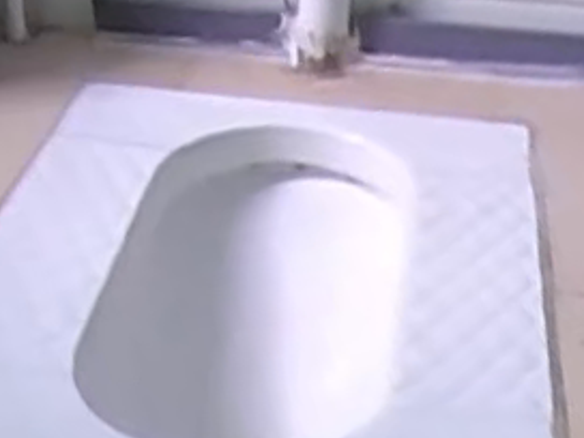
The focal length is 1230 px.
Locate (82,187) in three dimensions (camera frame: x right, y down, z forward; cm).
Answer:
(-17.0, -2.5, 99.9)

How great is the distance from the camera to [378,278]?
1.181m

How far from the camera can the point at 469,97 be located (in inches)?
47.47

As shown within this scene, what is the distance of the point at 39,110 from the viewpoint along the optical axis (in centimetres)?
116.8

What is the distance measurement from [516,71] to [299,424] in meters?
0.405

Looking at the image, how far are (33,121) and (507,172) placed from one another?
1.456 feet

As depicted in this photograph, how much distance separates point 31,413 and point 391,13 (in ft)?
2.008

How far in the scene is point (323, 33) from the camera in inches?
47.32

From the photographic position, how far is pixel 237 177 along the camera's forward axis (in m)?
1.124

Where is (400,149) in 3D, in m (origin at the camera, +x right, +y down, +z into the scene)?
(0.099, -0.063, 1.128)

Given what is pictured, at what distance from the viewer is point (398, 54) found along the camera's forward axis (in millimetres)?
1208

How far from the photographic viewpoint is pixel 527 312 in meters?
0.884

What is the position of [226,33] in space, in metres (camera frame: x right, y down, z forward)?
(-0.068, -0.191, 1.281)

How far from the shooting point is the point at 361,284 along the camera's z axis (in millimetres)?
1185

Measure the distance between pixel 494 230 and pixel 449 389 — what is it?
209 mm

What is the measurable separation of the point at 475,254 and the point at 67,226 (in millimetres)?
313

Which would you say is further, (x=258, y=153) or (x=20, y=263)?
(x=258, y=153)

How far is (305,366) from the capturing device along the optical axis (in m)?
1.202

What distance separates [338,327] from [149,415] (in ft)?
0.665
